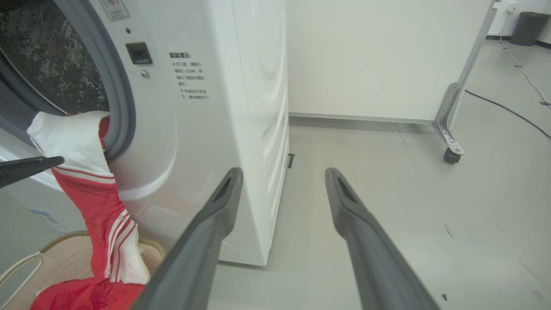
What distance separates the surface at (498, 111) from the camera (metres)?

1.016

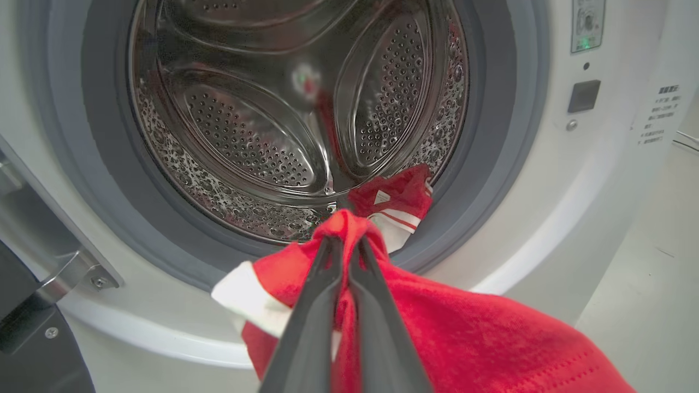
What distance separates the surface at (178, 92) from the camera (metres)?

0.446

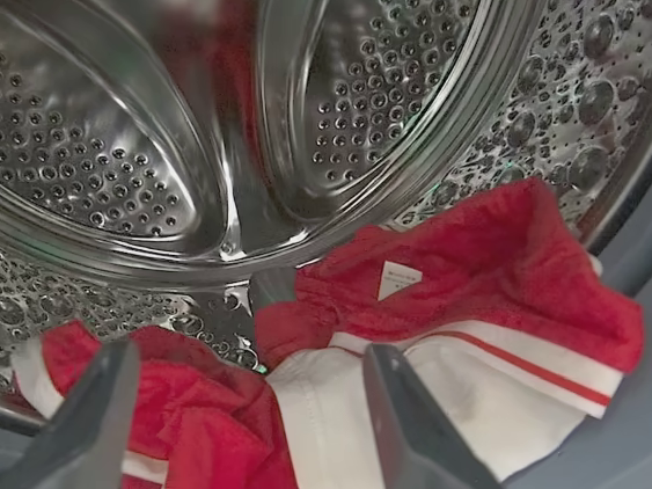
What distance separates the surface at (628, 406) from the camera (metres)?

0.160

